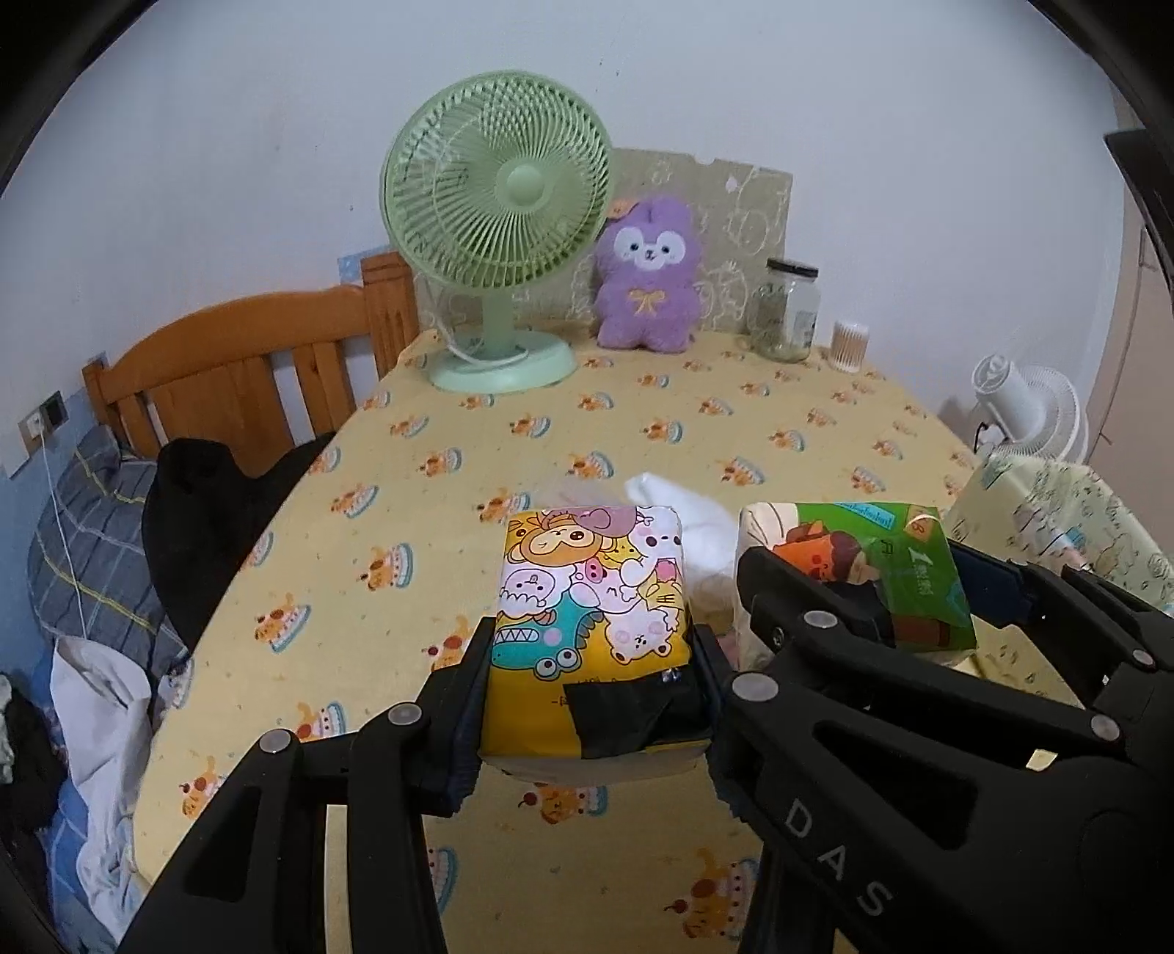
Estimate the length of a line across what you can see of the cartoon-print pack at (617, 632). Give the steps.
Physical span ≈ 4.5 cm
Edges: (496, 628), (684, 635)
Apparent span = √((684 - 496)² + (635 - 628)²) = 188 px
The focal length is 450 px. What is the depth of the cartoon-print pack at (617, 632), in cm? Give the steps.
Depth = focal length × physical span / apparent span = 450 × 4.5 / 188 = 10.8 cm
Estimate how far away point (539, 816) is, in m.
0.150
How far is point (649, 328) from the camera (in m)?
0.534
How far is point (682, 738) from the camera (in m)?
0.084
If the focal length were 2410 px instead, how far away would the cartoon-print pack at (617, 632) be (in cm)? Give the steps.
Depth = focal length × physical span / apparent span = 2410 × 4.5 / 188 = 57.7 cm
